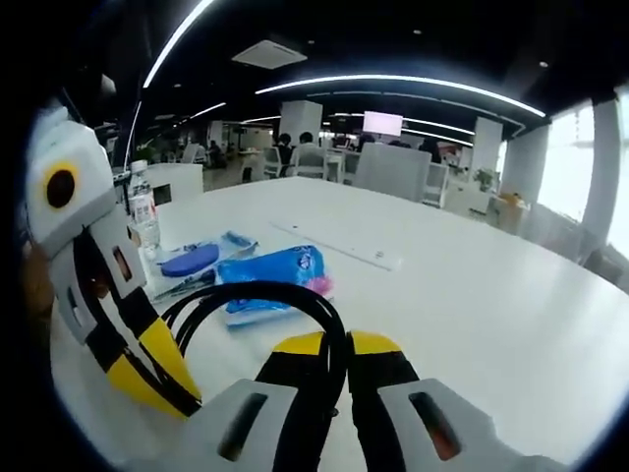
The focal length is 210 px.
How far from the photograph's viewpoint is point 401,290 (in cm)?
29.7

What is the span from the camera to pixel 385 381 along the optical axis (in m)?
0.064

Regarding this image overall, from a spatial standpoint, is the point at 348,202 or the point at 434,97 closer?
the point at 348,202

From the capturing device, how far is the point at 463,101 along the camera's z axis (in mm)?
3288

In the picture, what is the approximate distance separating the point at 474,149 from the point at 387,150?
4.526 meters

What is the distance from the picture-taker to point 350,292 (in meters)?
0.286

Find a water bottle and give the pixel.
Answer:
(145, 216)

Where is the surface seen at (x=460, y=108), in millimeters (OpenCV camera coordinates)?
(3108, -3251, 3681)

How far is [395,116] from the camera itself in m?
2.832

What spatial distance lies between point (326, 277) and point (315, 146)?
10.099ft

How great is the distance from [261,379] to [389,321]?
0.206m

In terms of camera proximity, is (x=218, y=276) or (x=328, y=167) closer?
(x=218, y=276)

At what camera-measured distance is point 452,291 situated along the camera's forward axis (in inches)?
11.78

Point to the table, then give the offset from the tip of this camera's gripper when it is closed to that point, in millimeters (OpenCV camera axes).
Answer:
(472, 295), offset (223, 38, 163)

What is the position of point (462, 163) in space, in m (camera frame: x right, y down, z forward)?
(3.168, -1.902, 4.211)

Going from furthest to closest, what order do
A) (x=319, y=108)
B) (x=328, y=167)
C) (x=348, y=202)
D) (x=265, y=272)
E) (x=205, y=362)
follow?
(x=319, y=108) > (x=328, y=167) > (x=348, y=202) > (x=265, y=272) > (x=205, y=362)

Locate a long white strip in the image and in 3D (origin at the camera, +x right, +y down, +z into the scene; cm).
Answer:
(344,245), at (2.1, 0.9, 41.3)

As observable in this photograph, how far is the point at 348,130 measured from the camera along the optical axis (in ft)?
11.022

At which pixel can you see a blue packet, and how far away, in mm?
(275,267), 232 mm

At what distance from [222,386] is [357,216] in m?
0.518

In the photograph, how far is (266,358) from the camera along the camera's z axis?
17.5 centimetres
